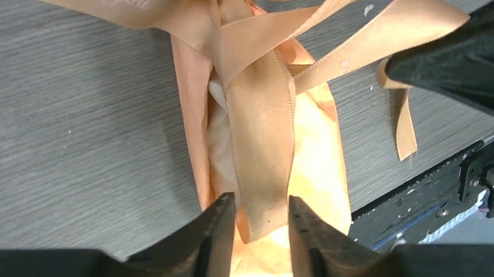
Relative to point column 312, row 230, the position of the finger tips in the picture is higher.
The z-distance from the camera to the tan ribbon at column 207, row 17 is 14 centimeters.
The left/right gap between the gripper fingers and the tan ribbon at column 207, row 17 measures 2 centimeters to the left.
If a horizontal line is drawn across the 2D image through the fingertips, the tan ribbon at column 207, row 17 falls above it.
